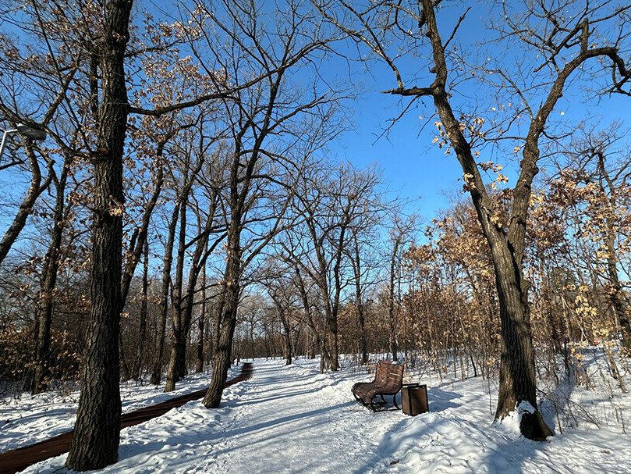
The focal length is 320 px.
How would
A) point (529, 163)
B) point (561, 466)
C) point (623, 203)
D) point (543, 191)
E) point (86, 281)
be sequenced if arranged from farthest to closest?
point (86, 281)
point (623, 203)
point (543, 191)
point (529, 163)
point (561, 466)

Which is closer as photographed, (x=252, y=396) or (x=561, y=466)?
(x=561, y=466)

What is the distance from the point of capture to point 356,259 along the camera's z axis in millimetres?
19597

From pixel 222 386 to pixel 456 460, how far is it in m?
6.12

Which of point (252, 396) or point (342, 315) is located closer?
point (252, 396)

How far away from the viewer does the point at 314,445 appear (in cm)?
500

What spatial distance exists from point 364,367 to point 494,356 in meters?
8.90

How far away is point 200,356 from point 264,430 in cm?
1863

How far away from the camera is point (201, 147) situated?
1283 centimetres

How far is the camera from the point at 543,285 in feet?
27.0

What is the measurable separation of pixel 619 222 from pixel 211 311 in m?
25.2

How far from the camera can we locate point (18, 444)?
578 centimetres

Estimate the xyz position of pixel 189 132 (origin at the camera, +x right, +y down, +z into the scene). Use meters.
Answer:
(-4.61, -3.84, 12.03)

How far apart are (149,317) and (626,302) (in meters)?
24.6

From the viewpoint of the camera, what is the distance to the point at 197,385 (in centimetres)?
1410

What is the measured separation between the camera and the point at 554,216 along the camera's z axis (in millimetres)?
7828

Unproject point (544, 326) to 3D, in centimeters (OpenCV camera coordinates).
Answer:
(619, 243, 860)

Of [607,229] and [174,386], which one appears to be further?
[174,386]

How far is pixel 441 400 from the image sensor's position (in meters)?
7.53

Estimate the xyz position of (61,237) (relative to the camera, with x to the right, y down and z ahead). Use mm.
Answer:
(-10274, 40, 13376)

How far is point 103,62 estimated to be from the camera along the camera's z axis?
17.3 ft

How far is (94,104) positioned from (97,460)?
7290 millimetres

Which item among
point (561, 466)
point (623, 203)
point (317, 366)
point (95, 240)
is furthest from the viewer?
point (317, 366)
